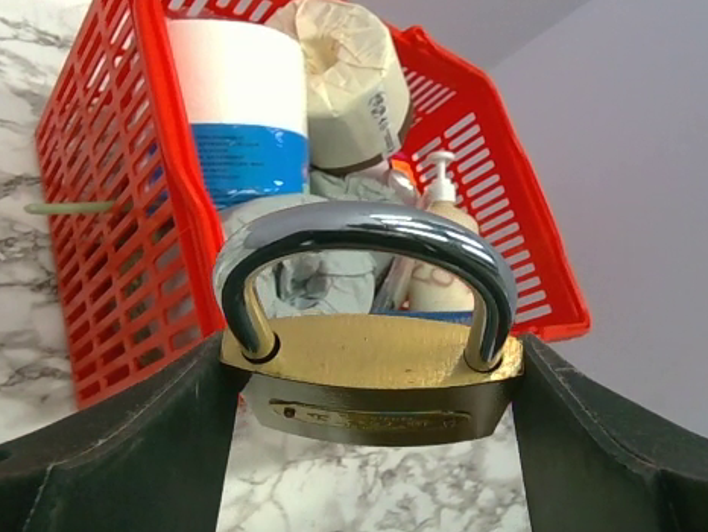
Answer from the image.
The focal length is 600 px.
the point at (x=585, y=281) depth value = 85 cm.
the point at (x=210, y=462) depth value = 12 cm.
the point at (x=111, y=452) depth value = 8 cm.
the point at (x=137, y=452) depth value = 9 cm.
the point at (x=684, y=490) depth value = 6 cm.
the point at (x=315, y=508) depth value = 56 cm.
